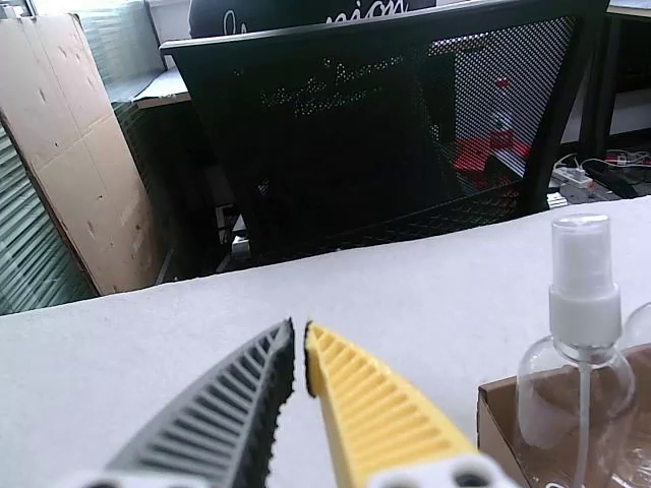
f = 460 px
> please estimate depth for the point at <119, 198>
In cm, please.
The point at <119, 198> is at a depth of 104.6 cm.
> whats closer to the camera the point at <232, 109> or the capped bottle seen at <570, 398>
Looking at the point at <232, 109> and the capped bottle seen at <570, 398>, what sits nearer the lens is the capped bottle seen at <570, 398>.
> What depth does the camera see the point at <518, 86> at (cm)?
Relative to the camera, the point at <518, 86> sits at a depth of 51.4 cm.
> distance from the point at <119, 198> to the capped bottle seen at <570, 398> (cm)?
The estimated distance from the capped bottle seen at <570, 398> to the point at <119, 198> is 105.1 cm.
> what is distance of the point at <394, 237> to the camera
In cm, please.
The camera is separated from the point at <394, 237> by 64.7 cm.
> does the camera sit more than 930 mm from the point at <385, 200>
no
